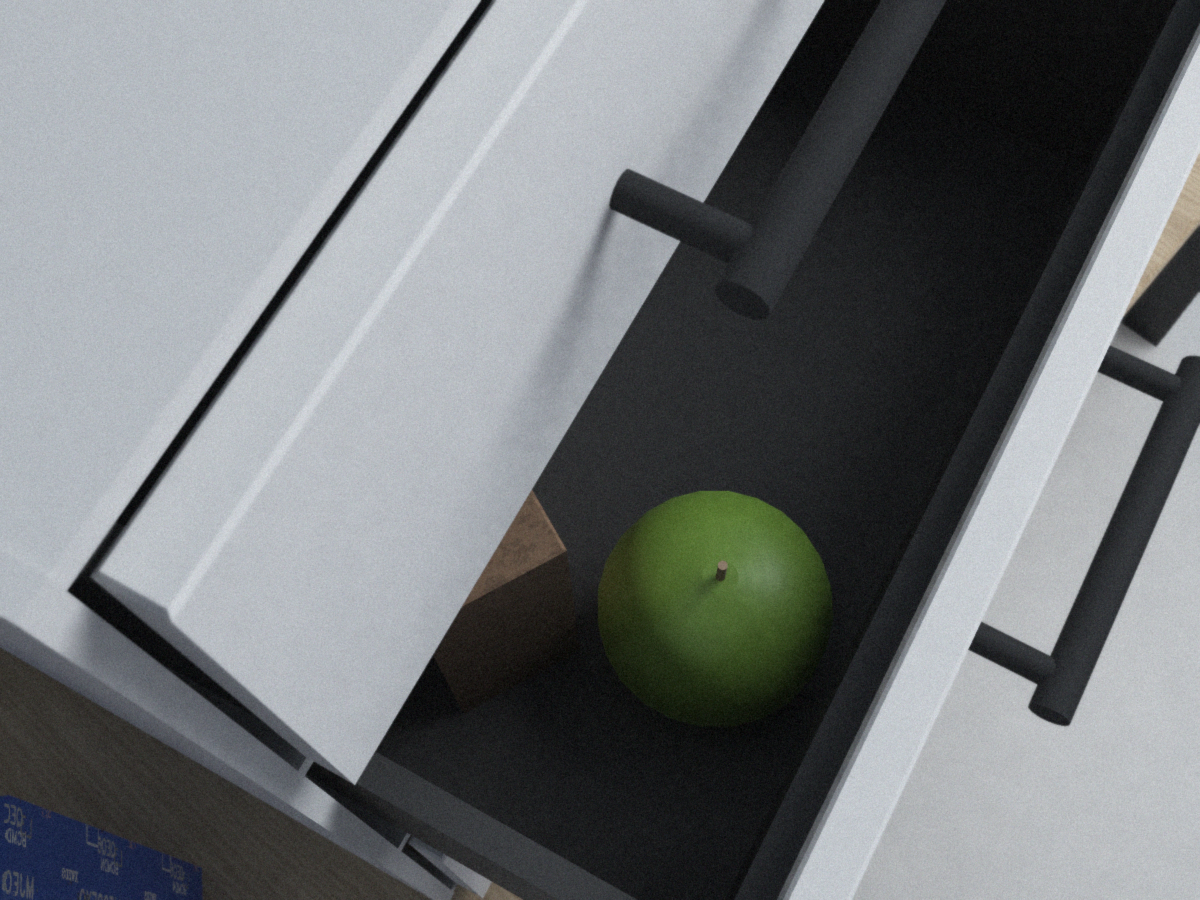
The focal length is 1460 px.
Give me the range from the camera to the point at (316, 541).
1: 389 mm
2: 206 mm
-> 2
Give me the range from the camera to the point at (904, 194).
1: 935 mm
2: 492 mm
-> 2
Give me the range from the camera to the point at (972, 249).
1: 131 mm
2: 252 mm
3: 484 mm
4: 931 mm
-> 3
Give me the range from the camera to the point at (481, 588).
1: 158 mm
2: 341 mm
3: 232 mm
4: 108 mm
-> 2
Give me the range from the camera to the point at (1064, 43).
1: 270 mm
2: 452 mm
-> 2
